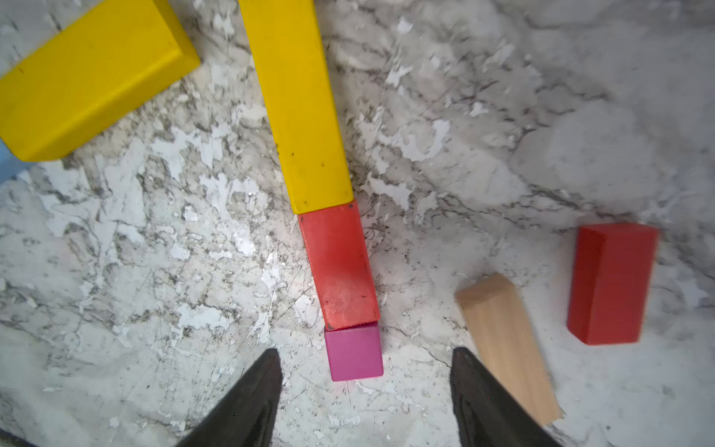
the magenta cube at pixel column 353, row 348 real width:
29mm
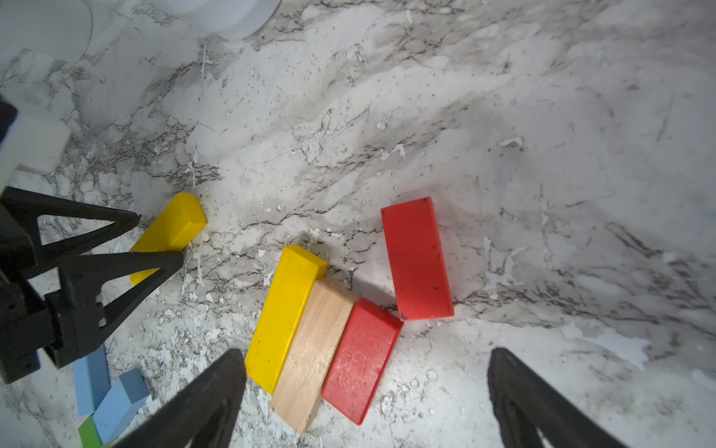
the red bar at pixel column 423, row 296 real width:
29mm
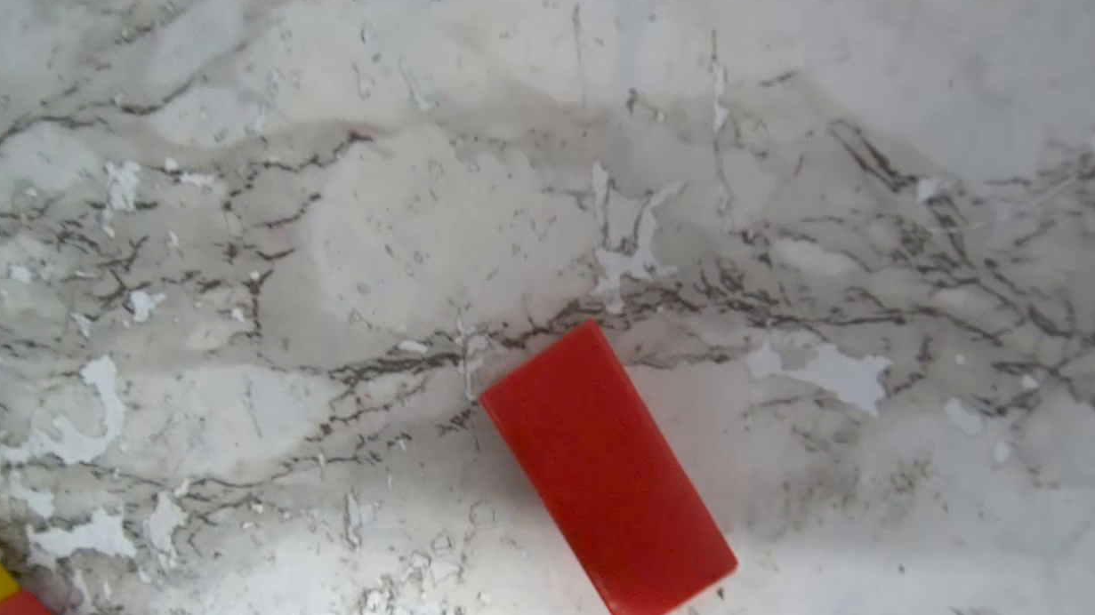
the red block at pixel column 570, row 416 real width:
28mm
